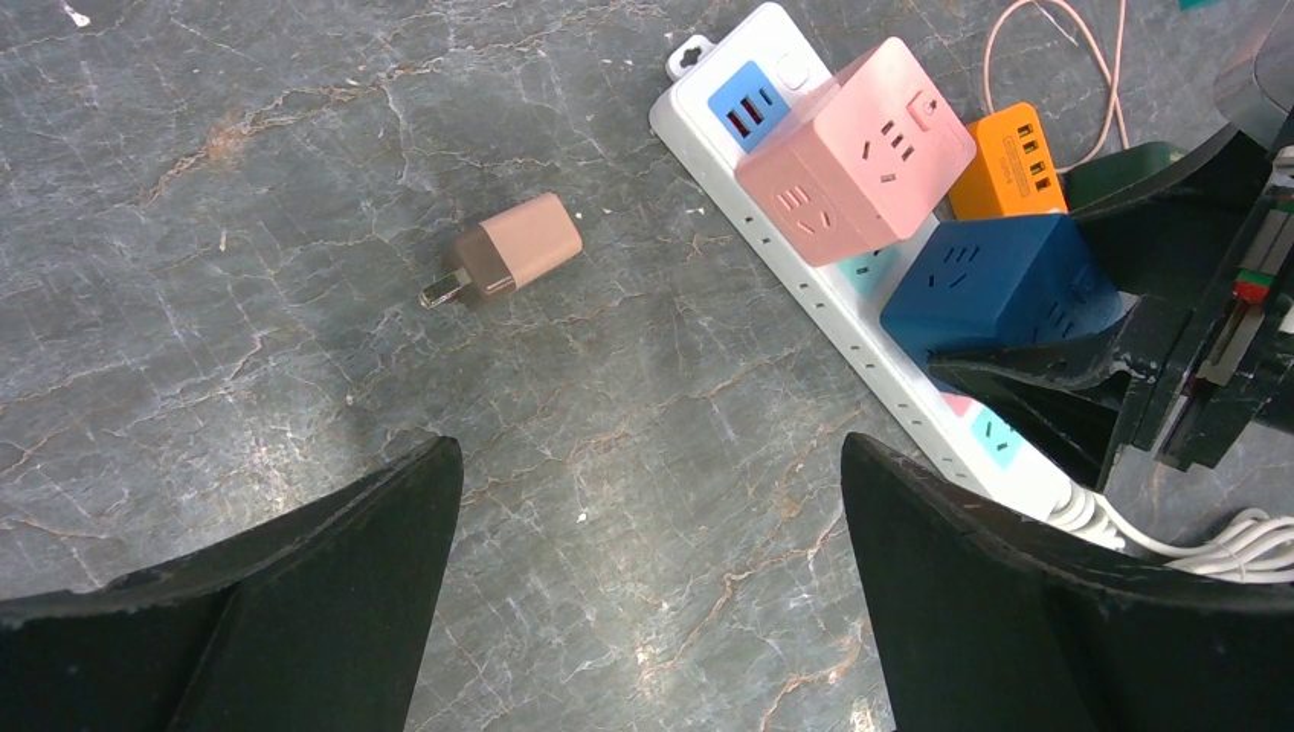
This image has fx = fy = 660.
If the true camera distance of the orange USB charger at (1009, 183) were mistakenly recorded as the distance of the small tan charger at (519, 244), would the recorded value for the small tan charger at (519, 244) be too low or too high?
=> too high
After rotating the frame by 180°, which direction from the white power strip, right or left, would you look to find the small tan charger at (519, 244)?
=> right
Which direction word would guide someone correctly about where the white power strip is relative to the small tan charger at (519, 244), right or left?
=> right
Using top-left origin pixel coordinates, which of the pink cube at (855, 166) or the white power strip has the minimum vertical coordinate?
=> the pink cube
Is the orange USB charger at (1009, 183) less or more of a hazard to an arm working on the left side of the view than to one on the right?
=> less
